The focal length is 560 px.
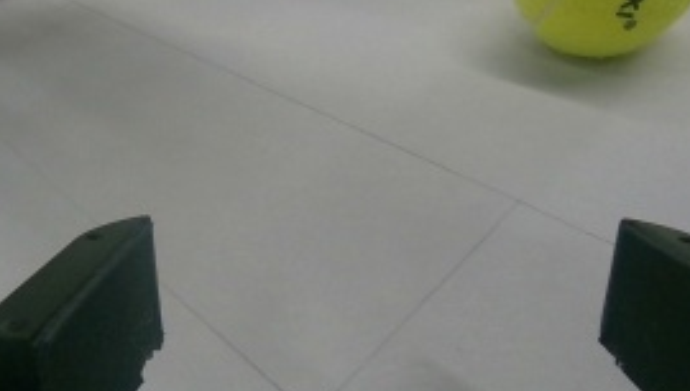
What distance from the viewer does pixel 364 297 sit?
0.16 m

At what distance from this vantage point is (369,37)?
0.27 m

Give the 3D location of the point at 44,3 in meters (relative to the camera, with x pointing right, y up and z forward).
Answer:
(-0.185, 0.118, 0.339)

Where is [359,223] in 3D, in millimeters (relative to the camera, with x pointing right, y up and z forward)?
(4, -9, 179)

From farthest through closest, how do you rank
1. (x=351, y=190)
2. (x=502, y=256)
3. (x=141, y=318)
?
(x=351, y=190), (x=502, y=256), (x=141, y=318)

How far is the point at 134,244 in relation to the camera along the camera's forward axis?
8.7cm

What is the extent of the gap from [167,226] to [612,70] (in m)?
0.18

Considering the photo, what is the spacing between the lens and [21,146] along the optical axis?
0.766ft

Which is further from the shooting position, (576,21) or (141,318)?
(576,21)

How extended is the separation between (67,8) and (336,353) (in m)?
0.29

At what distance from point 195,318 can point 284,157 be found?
2.87 inches

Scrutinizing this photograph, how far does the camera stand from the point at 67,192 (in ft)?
0.68

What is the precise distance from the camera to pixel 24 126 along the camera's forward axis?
0.801 ft

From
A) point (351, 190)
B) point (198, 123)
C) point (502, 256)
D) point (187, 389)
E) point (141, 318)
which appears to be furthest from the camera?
point (198, 123)

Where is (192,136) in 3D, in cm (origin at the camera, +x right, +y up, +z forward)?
(-6.2, 2.4, 22.5)

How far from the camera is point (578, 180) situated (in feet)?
0.60

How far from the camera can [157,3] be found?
0.32 m

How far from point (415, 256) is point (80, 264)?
0.11 m

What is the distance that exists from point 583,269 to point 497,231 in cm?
2.7

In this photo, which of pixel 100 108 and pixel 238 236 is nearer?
pixel 238 236

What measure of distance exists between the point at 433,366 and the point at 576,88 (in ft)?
0.43

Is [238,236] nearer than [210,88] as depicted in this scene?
Yes

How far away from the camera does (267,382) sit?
0.14 meters
